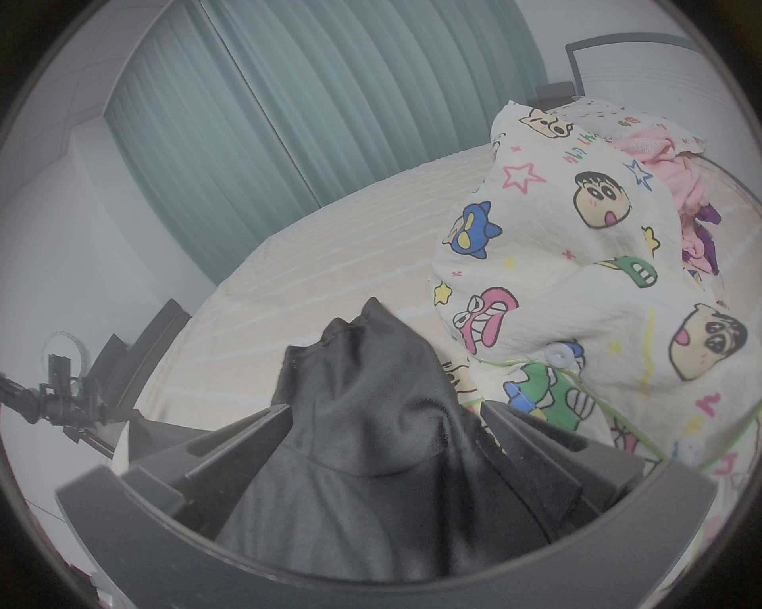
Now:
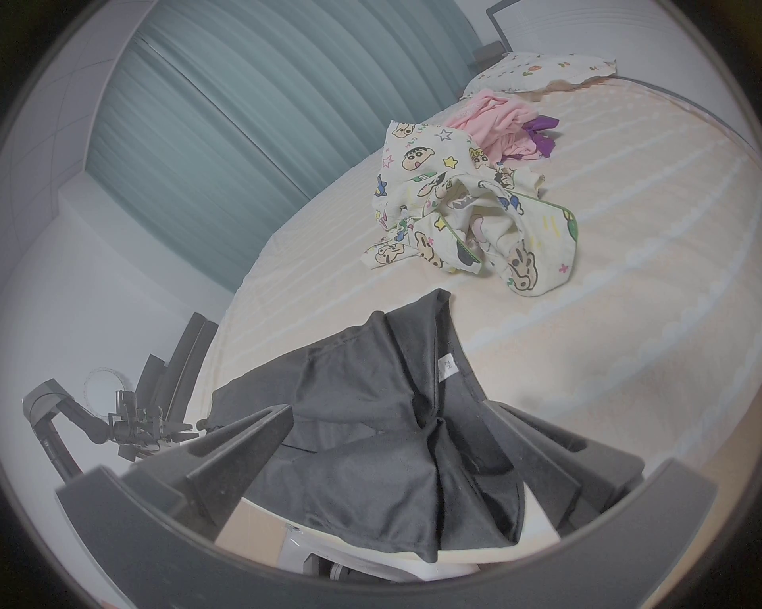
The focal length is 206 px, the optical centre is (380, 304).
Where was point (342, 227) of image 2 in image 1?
[352, 274]
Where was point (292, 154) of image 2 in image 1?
[314, 153]
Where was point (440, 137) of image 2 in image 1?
[634, 175]
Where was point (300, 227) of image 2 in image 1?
[297, 242]
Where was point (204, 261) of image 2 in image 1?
[195, 246]
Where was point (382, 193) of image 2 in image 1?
[477, 251]
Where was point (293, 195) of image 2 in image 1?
[304, 199]
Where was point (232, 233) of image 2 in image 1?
[229, 224]
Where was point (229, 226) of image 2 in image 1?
[228, 215]
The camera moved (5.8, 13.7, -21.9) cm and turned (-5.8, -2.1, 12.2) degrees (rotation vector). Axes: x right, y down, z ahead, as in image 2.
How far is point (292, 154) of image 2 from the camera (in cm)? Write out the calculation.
In image 1: (314, 153)
Lens distortion: too large to triangulate
Estimated depth ≈ 121.6 cm
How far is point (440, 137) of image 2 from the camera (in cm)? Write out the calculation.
In image 1: (634, 175)
Lens distortion: too large to triangulate
Estimated depth ≈ 26.6 cm
